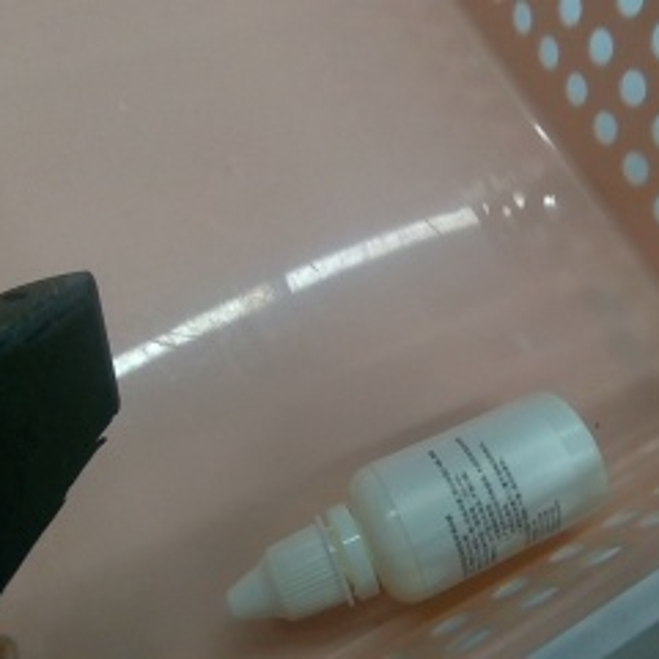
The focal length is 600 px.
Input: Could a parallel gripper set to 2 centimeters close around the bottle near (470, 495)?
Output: no
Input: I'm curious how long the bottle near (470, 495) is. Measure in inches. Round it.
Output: approx. 3 inches
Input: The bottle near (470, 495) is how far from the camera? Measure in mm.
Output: approx. 124 millimeters
